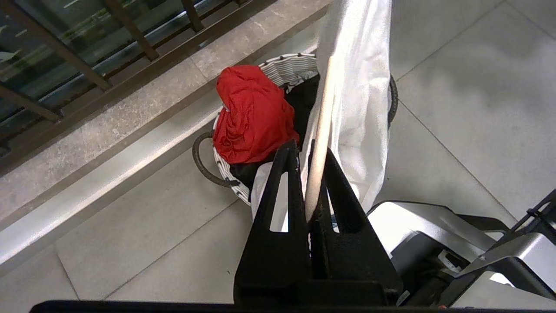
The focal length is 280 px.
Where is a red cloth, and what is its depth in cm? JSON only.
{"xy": [253, 129], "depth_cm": 58.3}
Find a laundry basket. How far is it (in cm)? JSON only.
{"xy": [288, 68], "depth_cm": 68.7}
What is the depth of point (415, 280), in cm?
62.3
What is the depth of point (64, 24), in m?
0.520
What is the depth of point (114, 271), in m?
0.848
